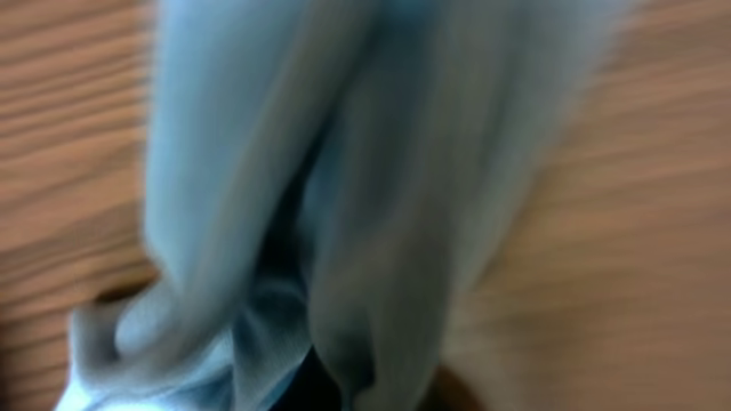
Camera distance of pixel column 637, row 40?
It's roughly 7.9 cm from the lens.
Would pixel column 227, row 56 be farther from the viewpoint than pixel column 265, row 324? Yes or no?
No
How far does the camera sit from pixel column 388, row 153?
Estimated at 8.7 cm.
For this image, determine the depth of pixel column 122, row 250.
Depth: 10.5 cm.
From the viewpoint of this shot, is pixel column 283, row 198 under 6 cm away? Yes or no?
No
What's the range from the camera to pixel column 631, row 148?
About 8.5 cm from the camera.
